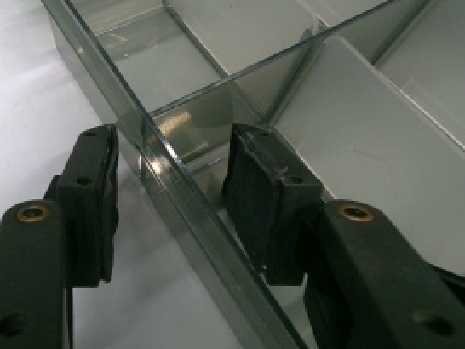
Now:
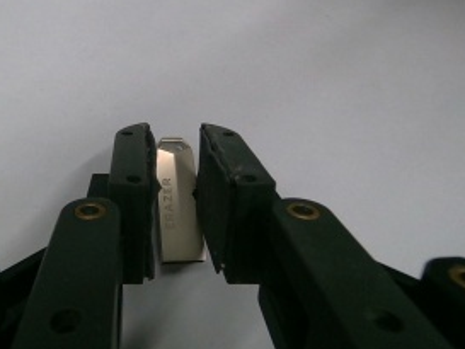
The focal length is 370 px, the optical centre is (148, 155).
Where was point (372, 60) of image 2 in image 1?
out of view
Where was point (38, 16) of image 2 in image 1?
out of view
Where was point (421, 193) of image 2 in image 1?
out of view
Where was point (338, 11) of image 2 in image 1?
out of view
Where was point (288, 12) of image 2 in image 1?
out of view
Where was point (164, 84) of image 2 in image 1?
out of view
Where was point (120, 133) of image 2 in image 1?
on the gripper
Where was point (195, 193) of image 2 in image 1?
on the gripper
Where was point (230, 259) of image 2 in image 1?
on the gripper
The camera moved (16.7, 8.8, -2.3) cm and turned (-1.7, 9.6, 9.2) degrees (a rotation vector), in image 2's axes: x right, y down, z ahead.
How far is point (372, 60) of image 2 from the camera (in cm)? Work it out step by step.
In image 1: out of view, so can't triangulate
Estimated depth ≈ 15.2 cm
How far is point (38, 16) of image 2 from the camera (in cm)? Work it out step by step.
In image 1: out of view, so can't triangulate
Estimated depth ≈ 13.9 cm
